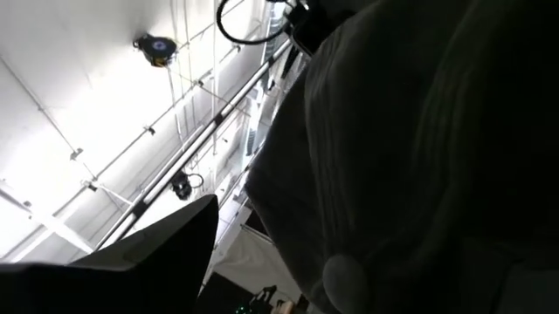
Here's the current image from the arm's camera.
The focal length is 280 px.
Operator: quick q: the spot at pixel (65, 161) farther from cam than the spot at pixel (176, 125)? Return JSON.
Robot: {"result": false}
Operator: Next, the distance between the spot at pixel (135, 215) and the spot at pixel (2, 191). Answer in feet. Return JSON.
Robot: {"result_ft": 3}
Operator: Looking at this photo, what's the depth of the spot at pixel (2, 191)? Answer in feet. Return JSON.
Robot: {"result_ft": 7}
